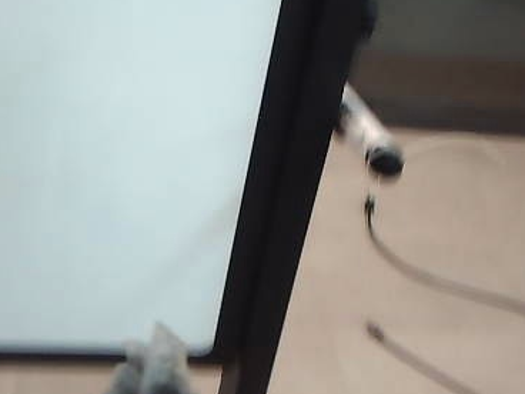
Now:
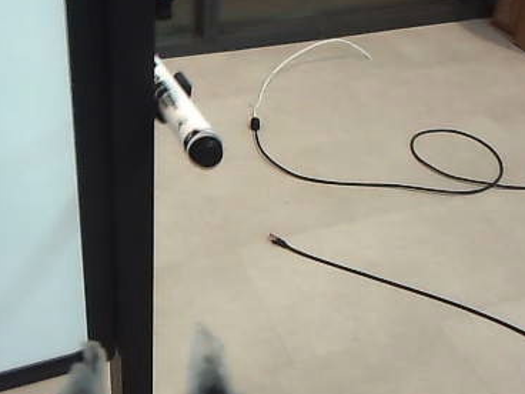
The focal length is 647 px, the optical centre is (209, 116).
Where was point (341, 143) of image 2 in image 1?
[458, 246]
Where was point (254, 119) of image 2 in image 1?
[369, 201]
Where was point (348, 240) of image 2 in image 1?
[451, 349]
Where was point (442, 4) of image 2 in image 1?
out of view
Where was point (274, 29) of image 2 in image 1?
[403, 116]
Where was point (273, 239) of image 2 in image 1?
[370, 328]
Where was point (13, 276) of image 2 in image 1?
[161, 264]
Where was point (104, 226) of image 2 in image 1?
[256, 236]
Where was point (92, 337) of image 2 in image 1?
[217, 344]
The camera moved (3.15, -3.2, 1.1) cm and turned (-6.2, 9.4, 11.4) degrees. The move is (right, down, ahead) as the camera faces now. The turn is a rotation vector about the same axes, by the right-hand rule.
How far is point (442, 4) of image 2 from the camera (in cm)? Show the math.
Same point in image 1: out of view, so can't triangulate
Estimated depth: about 253.8 cm
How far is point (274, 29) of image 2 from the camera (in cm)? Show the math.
Same point in image 1: (403, 116)
Lens distortion: small
With the camera's turn undone = (403, 116) rotated by (6.2, -9.4, -11.4) degrees = (283, 20)
Parallax in x = 283 - 274 = 9 px, too small to triangulate
Estimated depth: about 228.7 cm
